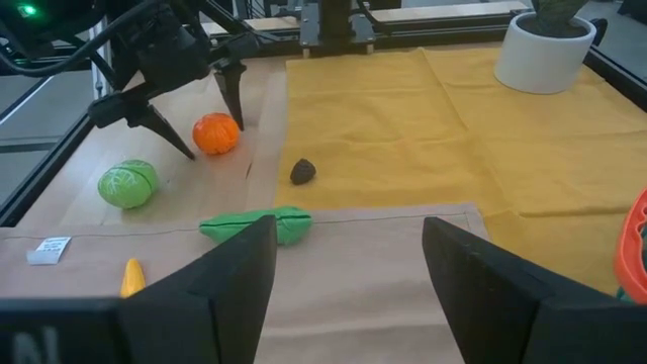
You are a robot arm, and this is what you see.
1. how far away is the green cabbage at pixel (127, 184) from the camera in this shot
31.0 cm
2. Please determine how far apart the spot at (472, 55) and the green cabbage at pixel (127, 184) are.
52.2 cm
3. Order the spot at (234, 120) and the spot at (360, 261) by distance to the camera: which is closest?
the spot at (360, 261)
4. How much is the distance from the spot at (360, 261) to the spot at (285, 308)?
7.2 cm
